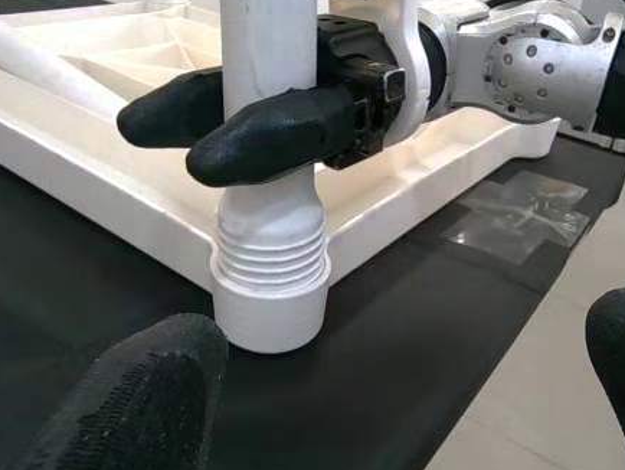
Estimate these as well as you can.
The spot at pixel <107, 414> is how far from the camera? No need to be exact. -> 0.07 meters
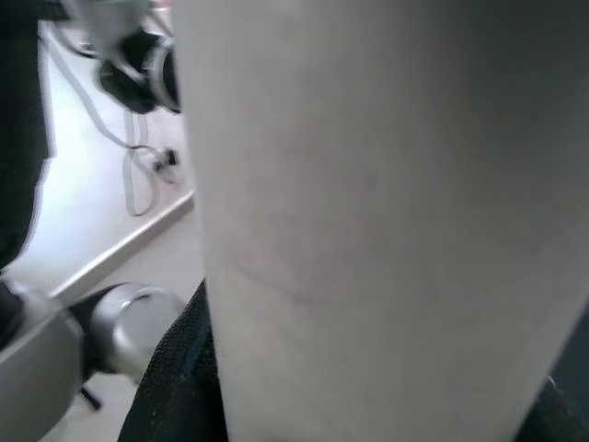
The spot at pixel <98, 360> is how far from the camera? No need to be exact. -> 0.35 meters
